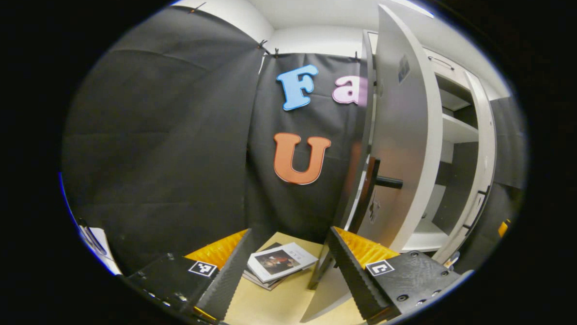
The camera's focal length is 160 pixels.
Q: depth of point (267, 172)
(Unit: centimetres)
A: 92.8 cm
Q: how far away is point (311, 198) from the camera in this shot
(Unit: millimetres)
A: 869 mm
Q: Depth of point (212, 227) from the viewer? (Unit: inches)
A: 27.7 in
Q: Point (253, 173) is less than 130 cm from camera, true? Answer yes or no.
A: yes
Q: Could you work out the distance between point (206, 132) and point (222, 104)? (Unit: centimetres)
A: 17.6 cm
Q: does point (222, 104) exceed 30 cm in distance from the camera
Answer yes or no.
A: yes
